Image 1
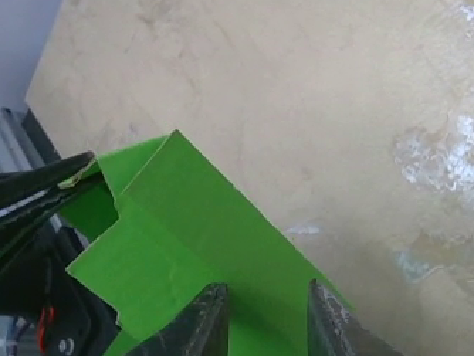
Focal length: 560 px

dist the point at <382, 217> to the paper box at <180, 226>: 5.9 inches.
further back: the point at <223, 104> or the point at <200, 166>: The point at <223, 104>.
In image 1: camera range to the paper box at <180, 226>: 5.7 inches.
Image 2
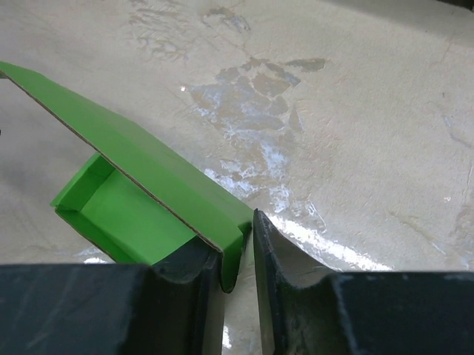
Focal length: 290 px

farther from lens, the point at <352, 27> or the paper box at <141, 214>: The point at <352, 27>.
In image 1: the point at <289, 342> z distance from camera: 6.0 inches.
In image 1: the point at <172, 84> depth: 17.3 inches.
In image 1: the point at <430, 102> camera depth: 10.4 inches.
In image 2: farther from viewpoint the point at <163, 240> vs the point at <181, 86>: The point at <181, 86>.
